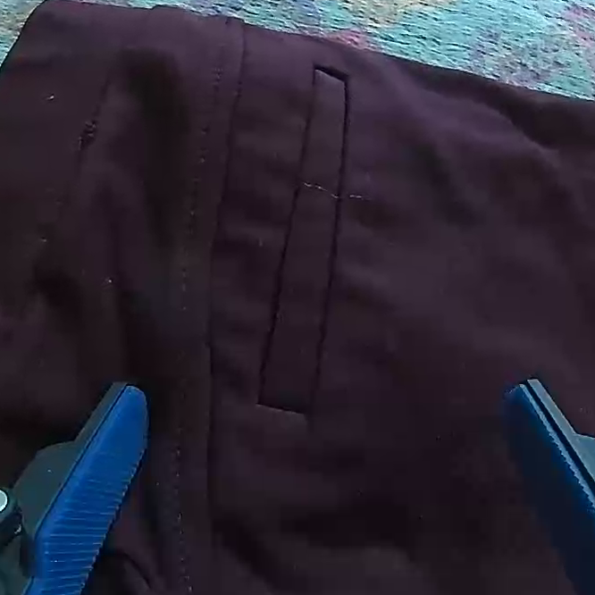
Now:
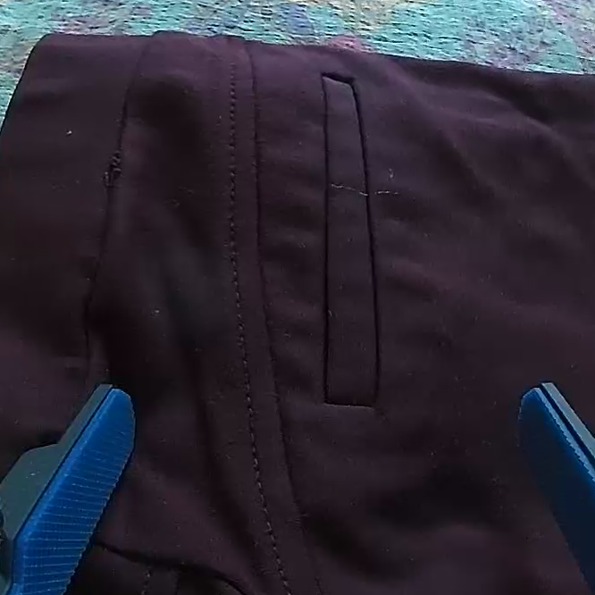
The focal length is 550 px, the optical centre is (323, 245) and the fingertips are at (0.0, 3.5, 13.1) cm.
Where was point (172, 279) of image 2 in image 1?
[124, 257]
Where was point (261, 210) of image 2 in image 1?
[225, 199]
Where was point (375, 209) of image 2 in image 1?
[344, 213]
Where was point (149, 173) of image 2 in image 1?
[123, 148]
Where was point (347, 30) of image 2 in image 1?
[354, 26]
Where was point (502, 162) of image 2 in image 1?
[491, 179]
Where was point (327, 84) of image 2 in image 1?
[319, 78]
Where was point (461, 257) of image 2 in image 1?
[429, 273]
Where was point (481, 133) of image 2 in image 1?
[473, 147]
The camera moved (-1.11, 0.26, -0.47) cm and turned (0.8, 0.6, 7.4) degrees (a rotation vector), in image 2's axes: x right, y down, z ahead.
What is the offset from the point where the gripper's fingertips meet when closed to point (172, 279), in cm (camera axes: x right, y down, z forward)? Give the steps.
Match in image 1: (124, 257)
Lens distortion: too large to triangulate
Depth by eye ≈ 12.6 cm
Right of the camera = (x - centre x) × depth / focal length = (172 - 323) × 12.6 / 550 = -3.5 cm
Down from the camera = (y - centre y) × depth / focal length = (279 - 245) × 12.6 / 550 = 0.8 cm
From the fingertips = (right, down, depth) - fingertips = (-3.5, 0.8, 12.6) - (0.0, 3.5, 13.1) = (-3.5, -2.7, -0.5) cm
Between the fingers? no
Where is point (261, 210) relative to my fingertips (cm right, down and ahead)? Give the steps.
Match in image 1: (225, 199)
Lens distortion: small
Corrected for the turn = (225, 199) rotated by (-0.8, -0.6, -7.4) degrees = (215, 220)
Shift in x = 215 - 261 = -46 px
Pixels from centre = 215 - 323 = -108 px
Depth = (focal length × move right - pixels from centre × move ahead) / shift = (550 × (-1.11) - (-108) × (-0.47)) / (-46) = (-610.5 - 50.76) / (-46) = -661.26 / (-46) = 14.4 cm
Right of the camera = (x - centre x) × depth / focal length = (261 - 323) × 14.4 / 550 = -1.6 cm
Down from the camera = (y - centre y) × depth / focal length = (210 - 245) × 14.4 / 550 = -0.9 cm
From the fingertips = (right, down, depth) - fingertips = (-1.6, -0.9, 14.4) - (0.0, 3.5, 13.1) = (-1.6, -4.4, 1.3) cm
Between the fingers? no
